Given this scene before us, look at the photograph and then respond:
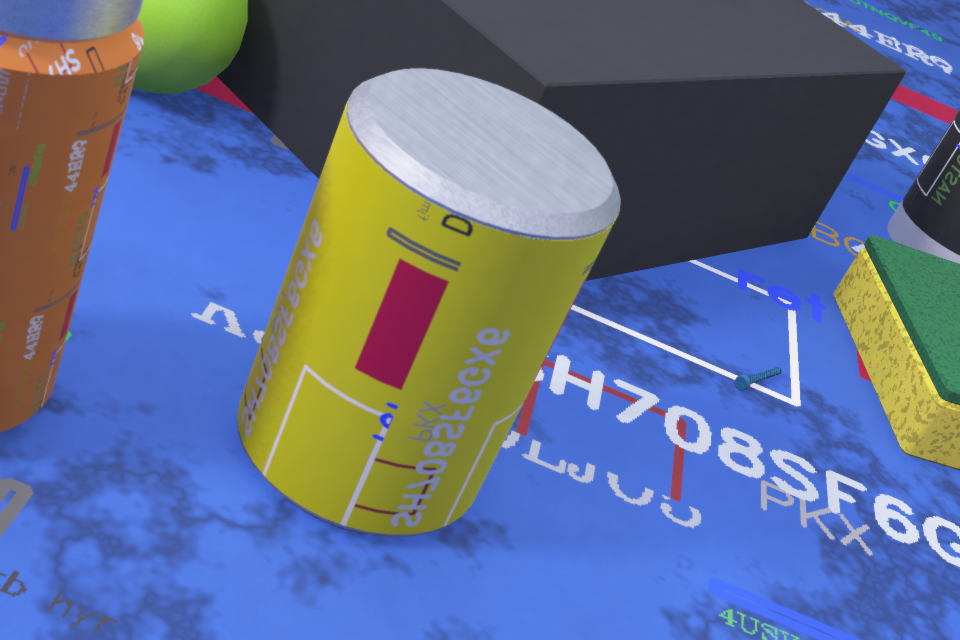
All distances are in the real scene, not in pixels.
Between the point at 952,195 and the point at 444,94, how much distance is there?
0.384 m

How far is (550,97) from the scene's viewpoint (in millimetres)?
440

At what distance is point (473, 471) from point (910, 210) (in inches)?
15.24

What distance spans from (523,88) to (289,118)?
124mm

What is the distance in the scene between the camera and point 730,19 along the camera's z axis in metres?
0.565

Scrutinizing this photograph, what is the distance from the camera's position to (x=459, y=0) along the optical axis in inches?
18.34

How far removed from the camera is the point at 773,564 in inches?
17.07

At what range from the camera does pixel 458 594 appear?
37.0 cm

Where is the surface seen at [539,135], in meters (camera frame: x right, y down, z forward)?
(0.015, -0.048, 0.356)

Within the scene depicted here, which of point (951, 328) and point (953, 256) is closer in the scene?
point (951, 328)

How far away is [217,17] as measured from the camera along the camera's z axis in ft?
1.639

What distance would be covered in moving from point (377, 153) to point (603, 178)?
6.2 cm

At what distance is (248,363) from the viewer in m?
0.417

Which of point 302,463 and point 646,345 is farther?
point 646,345

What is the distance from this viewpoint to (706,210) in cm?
56.3

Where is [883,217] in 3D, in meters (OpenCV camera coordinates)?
(0.209, -0.053, 0.708)

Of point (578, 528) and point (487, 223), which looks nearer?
point (487, 223)
